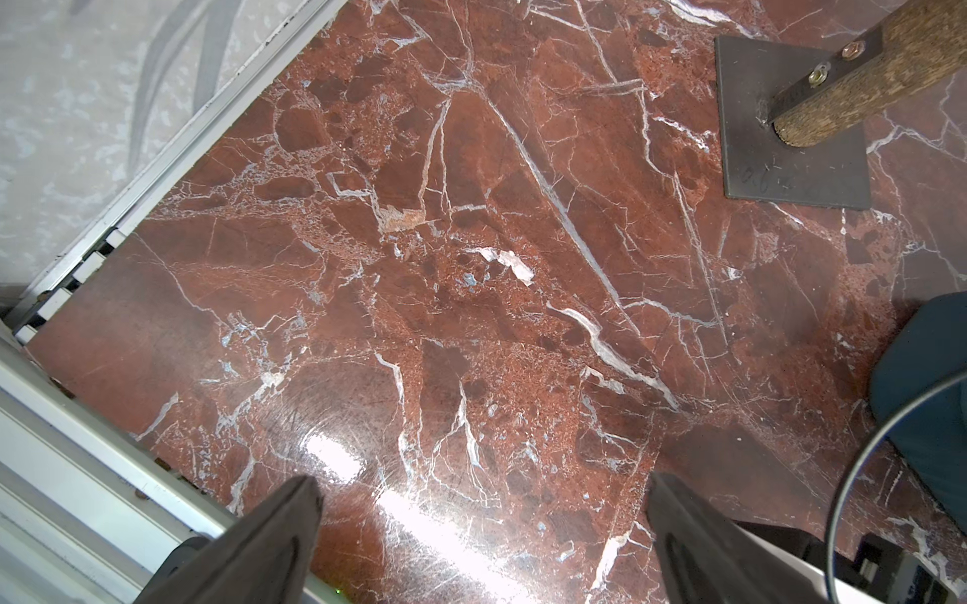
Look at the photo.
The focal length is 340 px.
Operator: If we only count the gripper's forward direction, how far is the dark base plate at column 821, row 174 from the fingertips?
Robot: It's 9.9in.
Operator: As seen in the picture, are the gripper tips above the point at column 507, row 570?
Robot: Yes.
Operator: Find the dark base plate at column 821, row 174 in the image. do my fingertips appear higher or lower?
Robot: In the image, the fingertips appear lower than the dark base plate at column 821, row 174.
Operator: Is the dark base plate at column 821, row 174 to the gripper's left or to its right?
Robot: Right, no doubt.
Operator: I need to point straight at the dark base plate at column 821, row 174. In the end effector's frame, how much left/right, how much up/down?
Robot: Move the gripper 11.9in right and 1.8in up.
